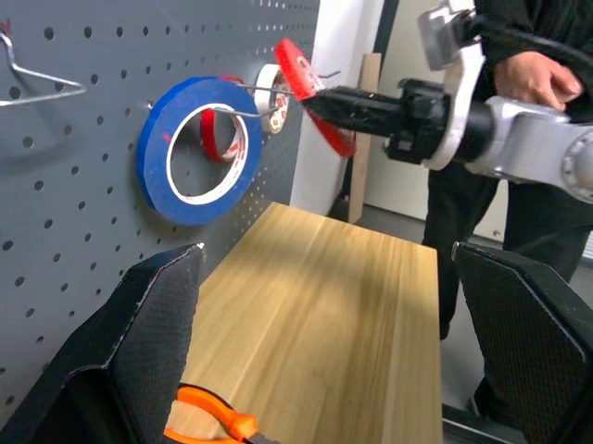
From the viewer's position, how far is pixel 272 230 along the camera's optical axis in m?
0.544

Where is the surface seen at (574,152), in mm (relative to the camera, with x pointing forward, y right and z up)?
(269, 209, 54)

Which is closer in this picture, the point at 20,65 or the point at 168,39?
the point at 20,65

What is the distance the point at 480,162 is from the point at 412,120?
0.071m

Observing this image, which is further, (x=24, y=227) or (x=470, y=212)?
(x=470, y=212)

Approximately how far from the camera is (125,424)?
63 mm

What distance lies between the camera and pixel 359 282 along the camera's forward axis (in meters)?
0.476

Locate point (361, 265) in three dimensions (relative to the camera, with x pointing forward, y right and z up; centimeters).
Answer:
(50.6, 9.1, -5.8)

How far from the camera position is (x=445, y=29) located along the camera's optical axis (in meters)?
0.239

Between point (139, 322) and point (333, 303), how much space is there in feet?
1.258

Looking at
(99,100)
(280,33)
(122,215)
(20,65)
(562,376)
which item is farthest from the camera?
(280,33)

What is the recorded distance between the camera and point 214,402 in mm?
308

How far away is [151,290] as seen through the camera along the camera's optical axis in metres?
0.072

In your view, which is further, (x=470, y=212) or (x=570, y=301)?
(x=470, y=212)

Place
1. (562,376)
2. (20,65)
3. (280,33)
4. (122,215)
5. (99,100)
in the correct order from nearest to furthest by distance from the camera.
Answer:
(562,376)
(20,65)
(99,100)
(122,215)
(280,33)

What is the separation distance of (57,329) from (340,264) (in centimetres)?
33.6

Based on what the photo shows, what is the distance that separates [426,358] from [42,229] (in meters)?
0.367

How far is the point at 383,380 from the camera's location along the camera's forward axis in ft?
1.169

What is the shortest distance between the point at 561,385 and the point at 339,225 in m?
0.528

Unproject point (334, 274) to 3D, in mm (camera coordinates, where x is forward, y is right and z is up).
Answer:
(480, 51, -66)

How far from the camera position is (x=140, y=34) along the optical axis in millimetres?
246

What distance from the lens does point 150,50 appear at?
259 mm

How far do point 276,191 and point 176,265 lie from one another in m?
0.547
